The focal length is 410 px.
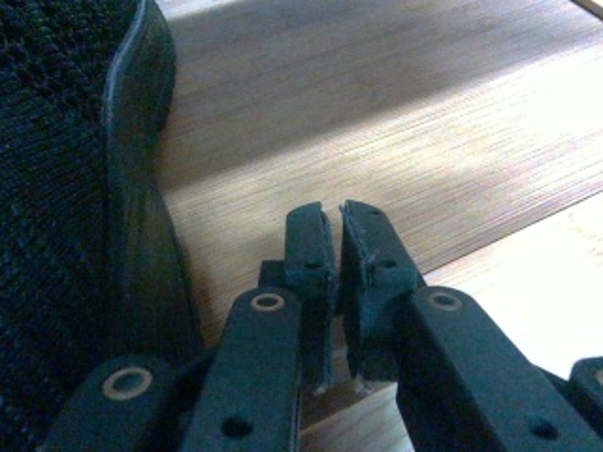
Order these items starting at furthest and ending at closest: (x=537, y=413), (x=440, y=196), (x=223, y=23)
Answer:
(x=223, y=23)
(x=440, y=196)
(x=537, y=413)

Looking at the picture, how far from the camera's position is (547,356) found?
0.100m

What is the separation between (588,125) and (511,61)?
39 millimetres

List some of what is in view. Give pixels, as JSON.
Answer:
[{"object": "black mesh shoe", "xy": [8, 217]}]

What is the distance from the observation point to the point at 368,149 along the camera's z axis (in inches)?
5.41

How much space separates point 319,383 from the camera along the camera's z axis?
79 mm

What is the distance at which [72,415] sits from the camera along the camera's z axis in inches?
1.86

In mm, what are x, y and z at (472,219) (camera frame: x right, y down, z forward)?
(50, -2, 122)

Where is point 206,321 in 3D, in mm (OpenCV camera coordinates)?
(-23, 23, 98)

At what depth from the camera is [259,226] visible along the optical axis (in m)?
0.122

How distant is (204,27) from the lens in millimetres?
178

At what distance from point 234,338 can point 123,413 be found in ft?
0.058

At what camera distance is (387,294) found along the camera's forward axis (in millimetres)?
73

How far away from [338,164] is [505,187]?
53mm

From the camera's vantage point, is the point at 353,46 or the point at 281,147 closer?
the point at 281,147

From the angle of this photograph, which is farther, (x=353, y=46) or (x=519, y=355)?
(x=353, y=46)

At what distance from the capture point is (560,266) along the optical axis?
114 millimetres

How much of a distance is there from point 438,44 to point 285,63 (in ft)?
0.205
